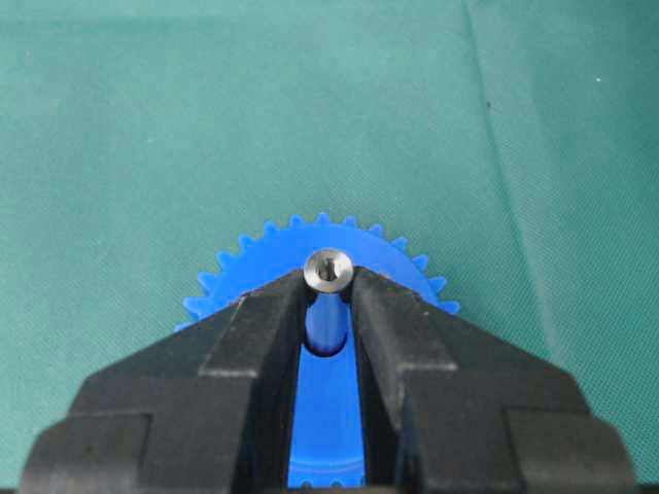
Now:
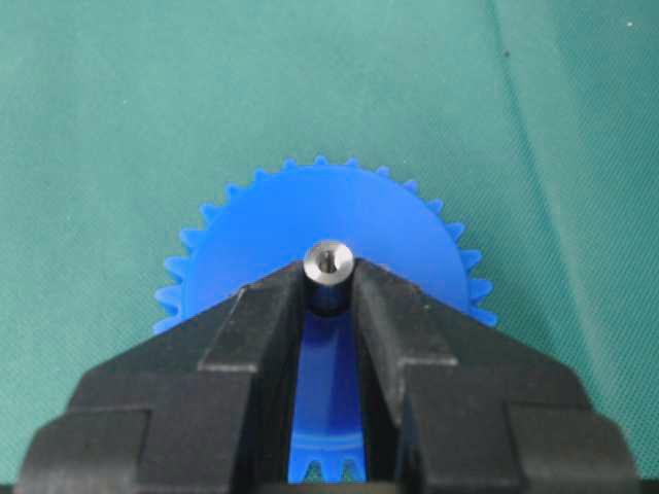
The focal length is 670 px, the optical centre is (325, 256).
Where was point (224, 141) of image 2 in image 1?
[237, 177]
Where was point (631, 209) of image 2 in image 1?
[594, 244]
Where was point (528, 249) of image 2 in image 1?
[503, 278]
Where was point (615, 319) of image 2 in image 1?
[577, 341]
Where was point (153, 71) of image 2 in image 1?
[176, 113]
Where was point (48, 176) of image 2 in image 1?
[82, 205]
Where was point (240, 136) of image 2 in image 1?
[251, 173]
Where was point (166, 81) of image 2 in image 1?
[187, 123]
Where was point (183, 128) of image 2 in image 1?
[201, 164]
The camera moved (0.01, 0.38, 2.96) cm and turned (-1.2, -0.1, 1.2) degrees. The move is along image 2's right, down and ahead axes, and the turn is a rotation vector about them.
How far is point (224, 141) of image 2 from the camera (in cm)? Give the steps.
Same point in image 1: (237, 177)
Lens distortion: small
With the camera's turn undone = (237, 177) rotated by (1.2, 0.1, -1.2) degrees = (236, 165)
Parallax in y = 165 − 141 = 24 px
Pixels from centre = 165 − 256 = -91 px
Depth = (focal length × move down − pixels from centre × move ahead) ÷ parallax = (670 × 0.38 − (-91) × 2.96) ÷ 24 = (254.6 − (-269.36)) ÷ 24 = 523.96 ÷ 24 = 21.8 cm
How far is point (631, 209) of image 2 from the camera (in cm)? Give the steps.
Same point in image 1: (594, 244)
Lens distortion: small
With the camera's turn undone = (594, 244) rotated by (1.2, 0.1, -1.2) degrees = (595, 224)
Parallax in x = 595 − 631 = -36 px
Pixels from centre = 595 − 325 = 270 px
Depth = (focal length × move right − pixels from centre × move ahead) ÷ parallax = (670 × 0.01 − 270 × 2.96) ÷ (-36) = (6.7 − 799.2) ÷ (-36) = -792.5 ÷ (-36) = 22.0 cm
